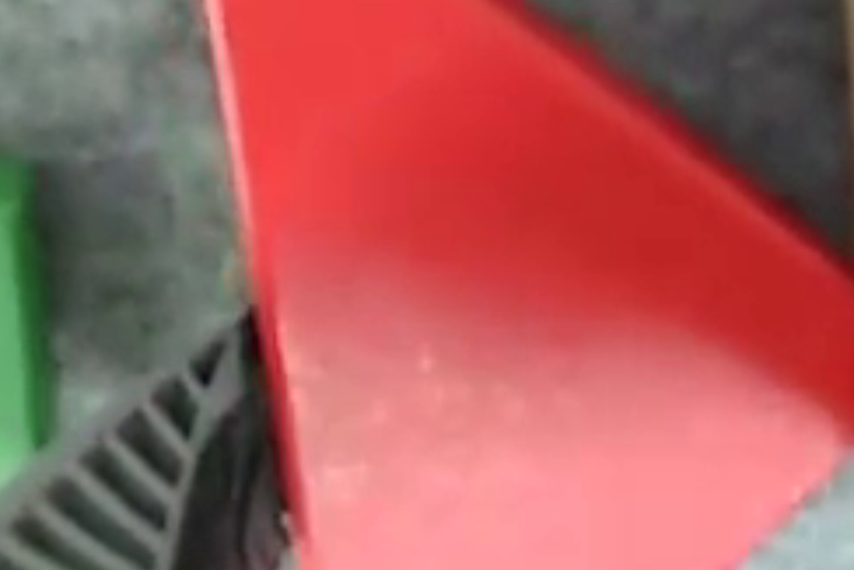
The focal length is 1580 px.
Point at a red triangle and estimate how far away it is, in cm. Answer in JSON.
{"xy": [565, 365], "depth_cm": 11.5}
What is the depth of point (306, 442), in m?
0.114
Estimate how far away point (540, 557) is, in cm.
12.2
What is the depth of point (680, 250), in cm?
11.3
